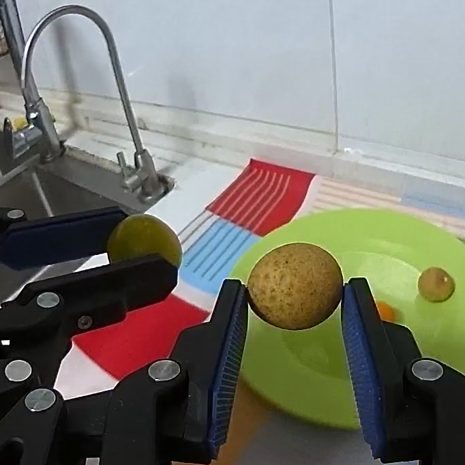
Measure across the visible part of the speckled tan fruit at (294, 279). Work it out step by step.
True span ≈ 2.5 cm
Edges: (287, 243), (304, 329)
Apparent span = √((304 − 287)² + (329 − 243)²) = 88 px
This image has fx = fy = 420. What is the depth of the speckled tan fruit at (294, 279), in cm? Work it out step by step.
Depth = focal length × true span / apparent span = 420 × 2.5 / 88 = 11.9 cm
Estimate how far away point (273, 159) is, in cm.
48.6
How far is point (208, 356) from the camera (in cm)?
8.2
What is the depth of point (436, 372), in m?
0.073
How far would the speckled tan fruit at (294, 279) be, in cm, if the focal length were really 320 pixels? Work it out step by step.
Depth = focal length × true span / apparent span = 320 × 2.5 / 88 = 9.1 cm
